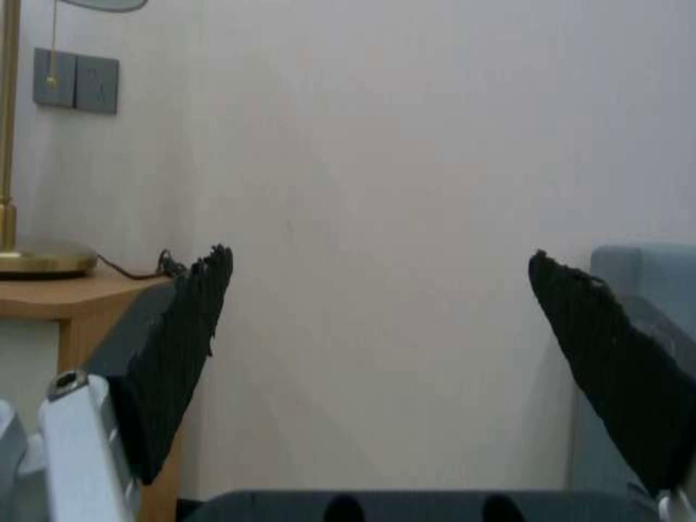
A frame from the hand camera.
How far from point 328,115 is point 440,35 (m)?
A straight line from point 440,35 to point 328,115 would be 0.266 metres long.

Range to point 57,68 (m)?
The photo places point 57,68 at a depth of 0.725 metres.

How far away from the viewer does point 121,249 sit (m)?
The camera is separated from point 121,249 by 0.733 metres.

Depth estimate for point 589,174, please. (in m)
In camera coordinates, point 589,174 has a depth of 0.724 metres.

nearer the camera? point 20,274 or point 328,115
Of point 20,274 and point 328,115, nearest the camera position is point 20,274.

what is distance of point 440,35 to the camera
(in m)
From where the picture was taken, point 440,35 is about 0.734 metres away.

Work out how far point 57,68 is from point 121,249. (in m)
Taking depth into account, point 57,68 and point 121,249 are 0.308 metres apart.

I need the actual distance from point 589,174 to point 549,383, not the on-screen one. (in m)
Going straight from point 589,174 to point 549,383 covers 0.336 metres.

